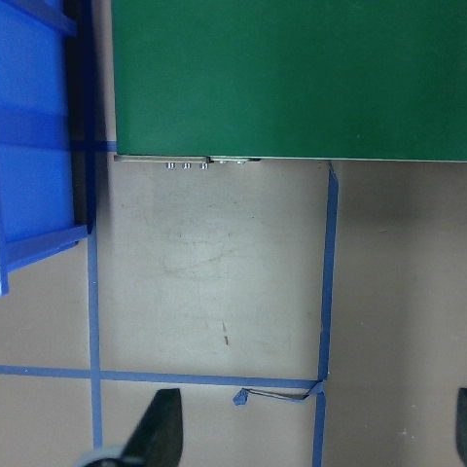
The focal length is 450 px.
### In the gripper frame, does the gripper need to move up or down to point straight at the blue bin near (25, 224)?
Up.

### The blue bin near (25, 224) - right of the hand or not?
No.

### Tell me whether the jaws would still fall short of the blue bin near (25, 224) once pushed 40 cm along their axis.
No.

